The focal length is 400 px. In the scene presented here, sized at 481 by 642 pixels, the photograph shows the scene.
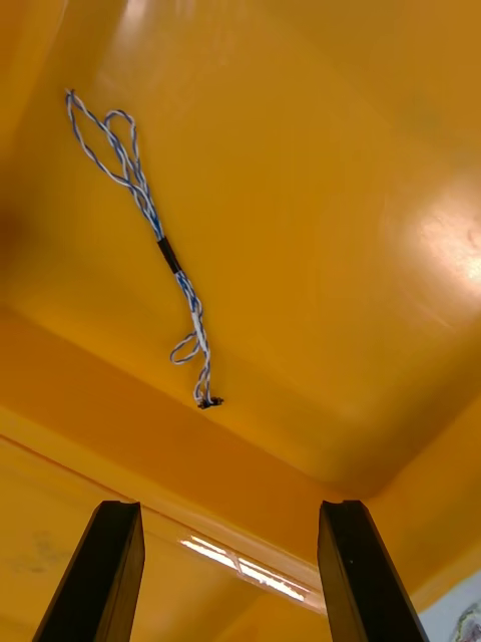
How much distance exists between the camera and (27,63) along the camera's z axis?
17.7 centimetres

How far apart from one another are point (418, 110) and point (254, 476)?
0.214 m

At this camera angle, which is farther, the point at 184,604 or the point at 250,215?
the point at 184,604

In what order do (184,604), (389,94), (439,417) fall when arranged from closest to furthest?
(389,94), (439,417), (184,604)

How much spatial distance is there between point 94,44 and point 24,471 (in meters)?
0.202

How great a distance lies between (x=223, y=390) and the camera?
24.4cm

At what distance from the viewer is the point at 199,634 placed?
33.9 cm

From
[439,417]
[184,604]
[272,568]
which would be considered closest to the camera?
[272,568]

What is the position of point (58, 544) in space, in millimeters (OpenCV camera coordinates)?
(-133, 171, 300)

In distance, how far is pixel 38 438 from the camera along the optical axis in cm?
18.3

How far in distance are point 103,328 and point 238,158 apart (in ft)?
0.395

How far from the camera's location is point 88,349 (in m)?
0.236

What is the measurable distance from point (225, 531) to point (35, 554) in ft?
0.639

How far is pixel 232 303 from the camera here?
0.223 m

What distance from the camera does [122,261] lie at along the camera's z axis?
215 mm

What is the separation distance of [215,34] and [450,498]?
0.272 m

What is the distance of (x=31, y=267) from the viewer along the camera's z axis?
218mm

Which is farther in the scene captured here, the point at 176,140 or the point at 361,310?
the point at 361,310

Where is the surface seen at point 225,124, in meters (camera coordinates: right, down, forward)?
(-0.003, -0.094, 0.189)

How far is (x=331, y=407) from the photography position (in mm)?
248

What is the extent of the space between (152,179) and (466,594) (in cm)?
39.2

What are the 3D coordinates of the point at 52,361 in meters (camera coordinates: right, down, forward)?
(-0.099, 0.023, 0.217)

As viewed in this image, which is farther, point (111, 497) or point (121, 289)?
point (121, 289)
